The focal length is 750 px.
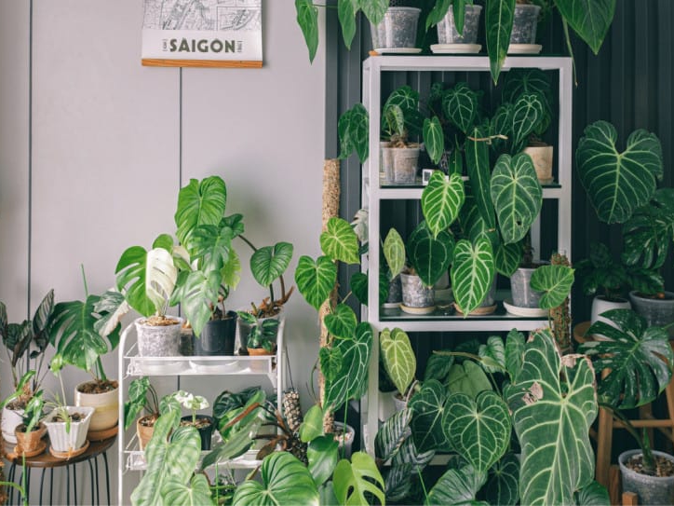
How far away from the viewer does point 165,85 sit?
2916mm

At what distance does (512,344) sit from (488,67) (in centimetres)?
92

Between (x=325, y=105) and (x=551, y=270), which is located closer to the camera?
(x=551, y=270)

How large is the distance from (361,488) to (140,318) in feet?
3.87

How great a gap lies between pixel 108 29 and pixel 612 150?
1905 millimetres

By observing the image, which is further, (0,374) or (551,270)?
(0,374)

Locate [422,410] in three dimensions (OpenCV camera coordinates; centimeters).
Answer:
(28, 52, 248)

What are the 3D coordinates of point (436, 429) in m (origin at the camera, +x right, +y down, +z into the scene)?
(0.33, 0.58, 2.47)

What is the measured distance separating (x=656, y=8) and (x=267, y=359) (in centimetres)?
201

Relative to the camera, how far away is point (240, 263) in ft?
9.81

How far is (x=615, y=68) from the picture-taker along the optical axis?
297cm

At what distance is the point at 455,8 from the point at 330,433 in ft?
4.58

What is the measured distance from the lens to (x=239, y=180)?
117 inches

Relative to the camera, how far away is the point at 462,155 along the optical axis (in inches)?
113

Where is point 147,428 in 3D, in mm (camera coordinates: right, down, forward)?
(-686, 633, 2715)

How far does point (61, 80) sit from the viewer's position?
2887 millimetres

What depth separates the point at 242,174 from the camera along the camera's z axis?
2965 millimetres

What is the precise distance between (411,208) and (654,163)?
94 cm

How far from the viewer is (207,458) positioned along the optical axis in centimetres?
229

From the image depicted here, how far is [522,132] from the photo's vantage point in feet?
8.43
